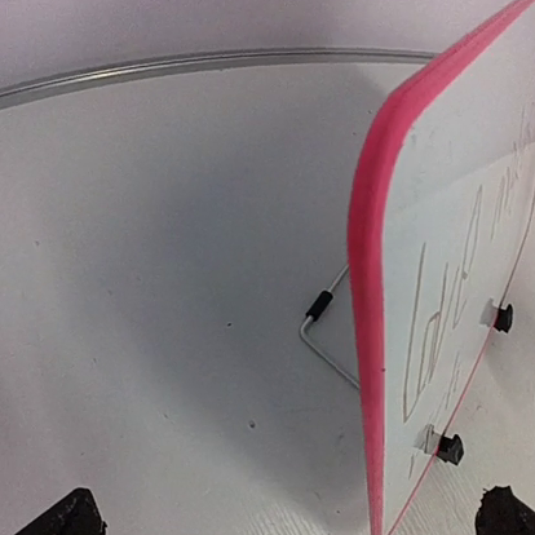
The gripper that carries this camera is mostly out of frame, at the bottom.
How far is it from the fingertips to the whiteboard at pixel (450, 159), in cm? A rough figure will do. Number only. 10
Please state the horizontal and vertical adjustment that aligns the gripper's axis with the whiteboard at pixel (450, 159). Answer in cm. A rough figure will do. right: 4 and up: 7
